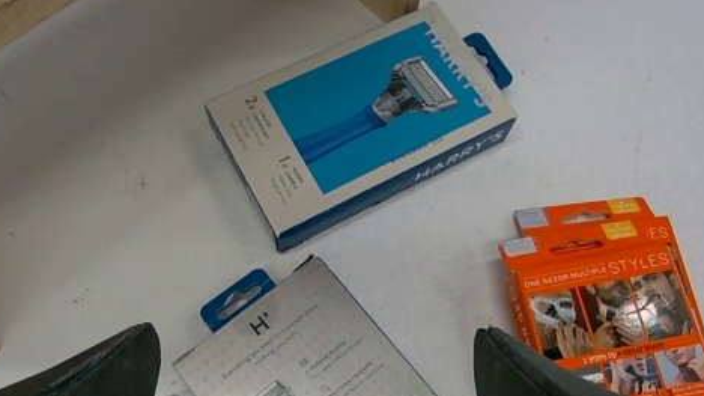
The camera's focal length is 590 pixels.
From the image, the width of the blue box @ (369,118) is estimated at 12 centimetres.
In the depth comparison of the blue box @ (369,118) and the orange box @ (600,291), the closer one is the orange box.
